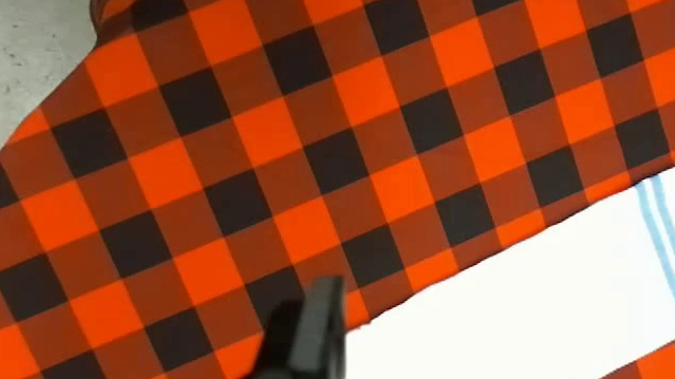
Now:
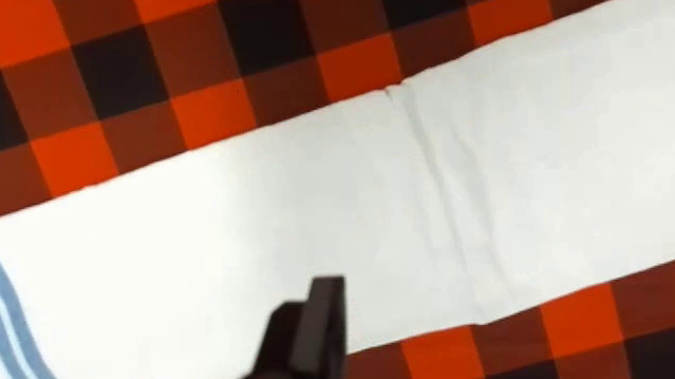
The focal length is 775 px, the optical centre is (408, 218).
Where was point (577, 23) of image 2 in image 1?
[474, 270]
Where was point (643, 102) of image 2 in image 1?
[518, 311]
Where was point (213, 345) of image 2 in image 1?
out of view
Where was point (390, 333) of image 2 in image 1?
out of view
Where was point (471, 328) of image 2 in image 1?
out of view
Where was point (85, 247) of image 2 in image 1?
out of view
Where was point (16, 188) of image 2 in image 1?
out of view
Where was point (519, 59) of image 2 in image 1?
[440, 296]
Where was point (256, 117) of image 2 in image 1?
hidden
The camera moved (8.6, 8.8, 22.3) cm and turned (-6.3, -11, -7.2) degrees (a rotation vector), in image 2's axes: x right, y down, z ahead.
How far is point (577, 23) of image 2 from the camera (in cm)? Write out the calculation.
Match in image 1: (474, 270)
Lens distortion: small
With the camera's turn undone = (474, 270) rotated by (6.3, 11, 7.2) degrees = (626, 203)
Disparity in y = 203 - 23 = 180 px
Pixels from centre = 203 - 218 = -15 px
Depth = (focal length * move down - pixels from centre * move ahead) / disparity = (775 * 8.8 - (-15) * 22.3) / 180 = (6820 - (-334.5)) / 180 = 7154.5 / 180 = 39.7 cm
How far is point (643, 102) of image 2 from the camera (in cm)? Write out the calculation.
Match in image 1: (518, 311)
Lens distortion: small
With the camera's turn undone = (518, 311) rotated by (6.3, 11, 7.2) degrees = (666, 251)
Disparity in y = 251 - 102 = 149 px
Pixels from centre = 251 - 218 = 33 px
Depth = (focal length * move down - pixels from centre * move ahead) / disparity = (775 * 8.8 - 33 * 22.3) / 149 = (6820 - 735.9) / 149 = 6084.1 / 149 = 40.8 cm
